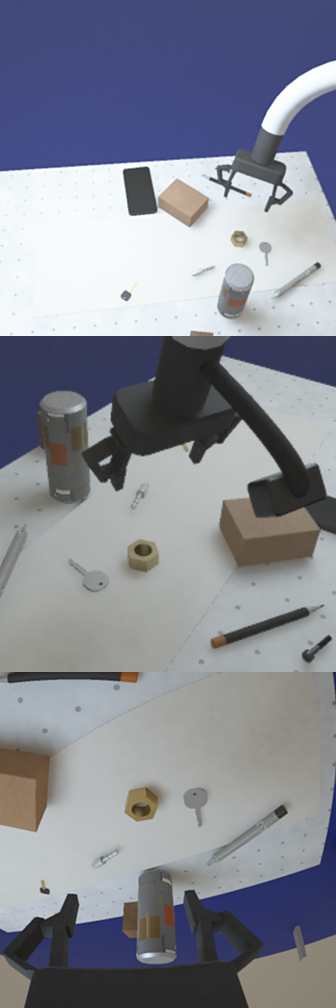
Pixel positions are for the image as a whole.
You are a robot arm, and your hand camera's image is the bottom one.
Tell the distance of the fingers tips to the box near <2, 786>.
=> The fingertips are 15.4cm from the box near <2, 786>.
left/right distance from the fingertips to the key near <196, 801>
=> Probably 7.4cm right.
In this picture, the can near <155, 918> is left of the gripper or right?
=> Easy: right.
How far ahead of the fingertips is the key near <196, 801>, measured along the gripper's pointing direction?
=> 11.3cm along the approach axis.
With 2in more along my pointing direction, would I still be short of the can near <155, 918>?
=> yep
